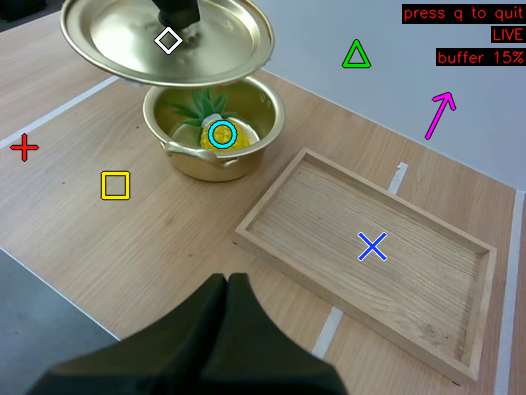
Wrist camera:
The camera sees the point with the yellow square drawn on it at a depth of 15.1 in.
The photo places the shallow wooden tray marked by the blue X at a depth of 14.5 in.
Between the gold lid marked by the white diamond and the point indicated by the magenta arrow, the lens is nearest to the gold lid marked by the white diamond.
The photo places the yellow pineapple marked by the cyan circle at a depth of 14.8 in.
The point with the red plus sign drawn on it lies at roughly 15.7 in from the camera.
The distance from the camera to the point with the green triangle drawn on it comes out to 18.2 in.
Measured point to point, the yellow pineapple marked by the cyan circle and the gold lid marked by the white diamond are 5.0 in apart.
